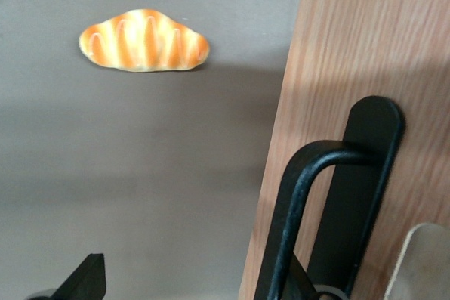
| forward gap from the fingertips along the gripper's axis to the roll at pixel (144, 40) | 16 cm |
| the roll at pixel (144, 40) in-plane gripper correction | 5 cm left, 14 cm up |
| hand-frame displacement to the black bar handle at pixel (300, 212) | 5 cm right, 3 cm up, 4 cm back |
